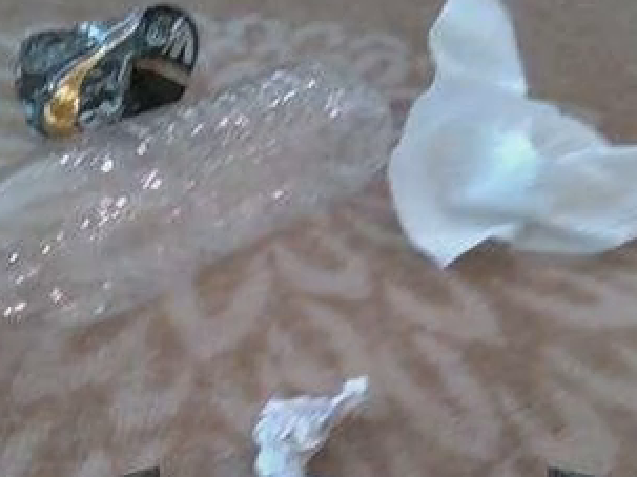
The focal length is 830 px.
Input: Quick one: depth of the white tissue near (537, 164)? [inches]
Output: The white tissue near (537, 164) has a depth from the camera of 14.0 inches.
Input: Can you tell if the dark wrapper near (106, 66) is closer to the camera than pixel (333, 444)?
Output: no
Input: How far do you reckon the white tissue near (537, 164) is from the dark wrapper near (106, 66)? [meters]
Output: Taking depth into account, the white tissue near (537, 164) and the dark wrapper near (106, 66) are 0.207 meters apart.
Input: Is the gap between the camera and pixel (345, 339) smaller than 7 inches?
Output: no
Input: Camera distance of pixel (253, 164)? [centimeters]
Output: Pixel (253, 164) has a depth from the camera of 32.3 centimeters.
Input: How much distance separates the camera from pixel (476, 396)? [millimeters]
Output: The estimated depth of pixel (476, 396) from the camera is 281 millimeters.
